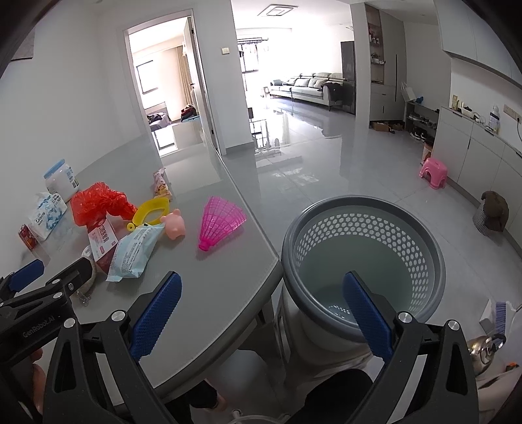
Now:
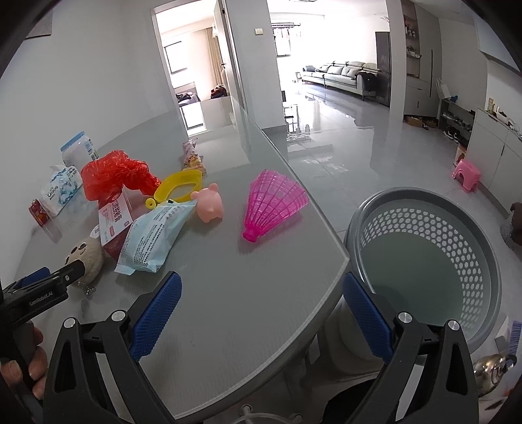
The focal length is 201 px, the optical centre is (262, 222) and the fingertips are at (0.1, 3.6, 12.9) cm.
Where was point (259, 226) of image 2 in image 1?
[210, 239]
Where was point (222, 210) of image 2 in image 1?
[184, 229]
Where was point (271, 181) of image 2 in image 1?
[216, 205]
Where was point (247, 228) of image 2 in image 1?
[201, 241]
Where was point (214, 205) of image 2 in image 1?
[177, 226]
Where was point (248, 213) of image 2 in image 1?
[201, 230]
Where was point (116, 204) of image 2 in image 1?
[102, 228]
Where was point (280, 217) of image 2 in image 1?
[225, 231]
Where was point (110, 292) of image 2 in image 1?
[102, 298]
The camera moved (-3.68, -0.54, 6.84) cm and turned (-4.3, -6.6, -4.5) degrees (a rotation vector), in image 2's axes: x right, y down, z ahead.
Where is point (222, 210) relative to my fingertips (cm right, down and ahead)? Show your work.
In image 1: (184, 229)
Lens distortion: too large to triangulate
Depth by eye ≈ 22.8 cm
Right of the camera = (x - centre x) · depth / focal length = (222 - 262) · 22.8 / 201 = -4.5 cm
Down from the camera = (y - centre y) · depth / focal length = (210 - 222) · 22.8 / 201 = -1.4 cm
Offset = (right, down, depth) - fingertips = (-4.5, -1.4, 22.8) - (0.1, 3.6, 12.9) = (-4.6, -5.0, 9.9) cm
Between the fingers? no
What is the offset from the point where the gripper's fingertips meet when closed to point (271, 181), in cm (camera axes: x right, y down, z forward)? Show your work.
In image 1: (216, 205)
Lens distortion: too large to triangulate
Depth by eye ≈ 20.0 cm
Right of the camera ≈ 1.0 cm
Down from the camera ≈ -4.2 cm
Offset = (right, down, depth) - fingertips = (1.0, -4.2, 20.0) - (0.1, 3.6, 12.9) = (0.9, -7.8, 7.1) cm
Between the fingers? no
